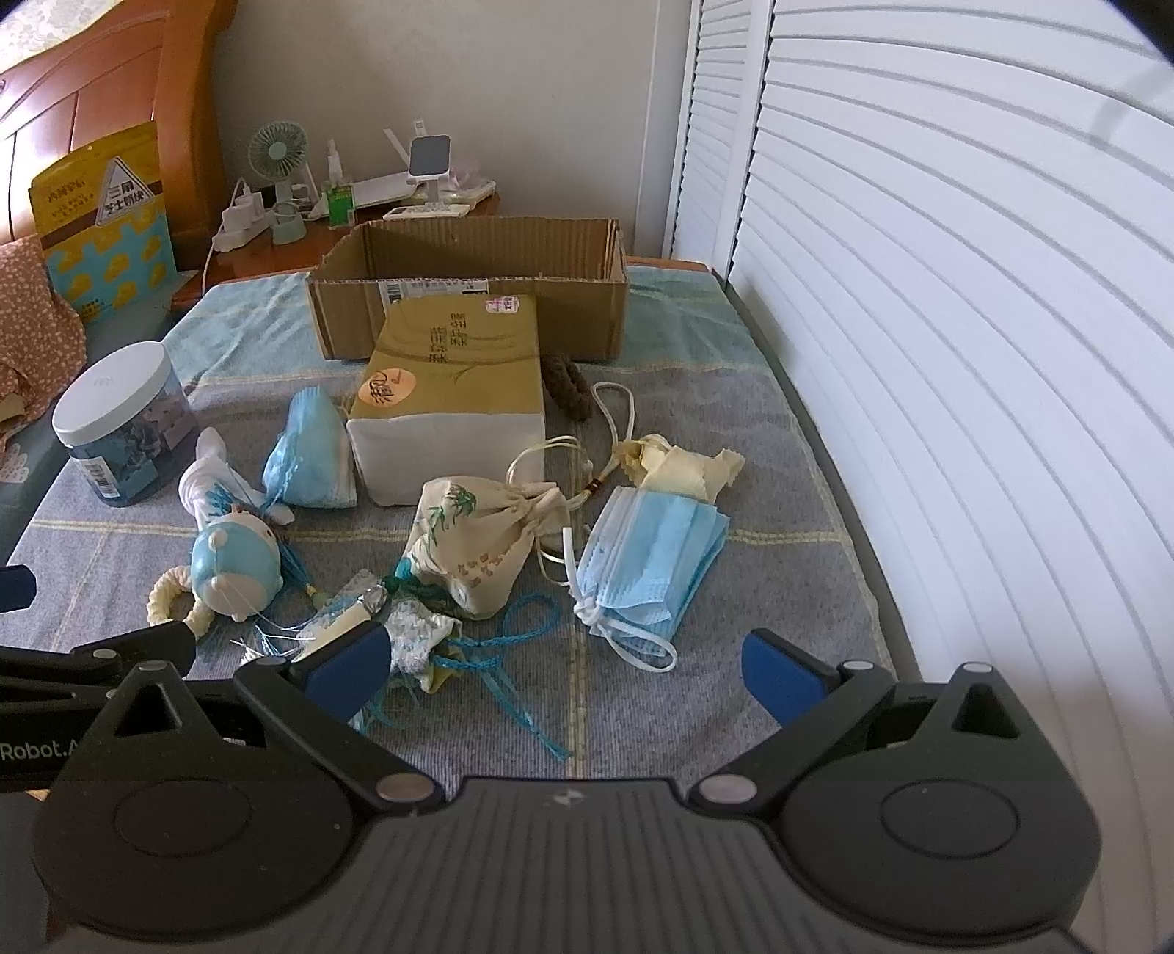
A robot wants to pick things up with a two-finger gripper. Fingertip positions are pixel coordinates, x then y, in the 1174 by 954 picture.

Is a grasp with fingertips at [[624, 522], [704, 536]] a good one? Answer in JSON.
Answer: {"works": false, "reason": "too_narrow"}

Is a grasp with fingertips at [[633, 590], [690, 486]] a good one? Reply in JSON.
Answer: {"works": false, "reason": "too_narrow"}

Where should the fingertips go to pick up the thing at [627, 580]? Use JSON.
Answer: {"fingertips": [[590, 507], [740, 561]]}

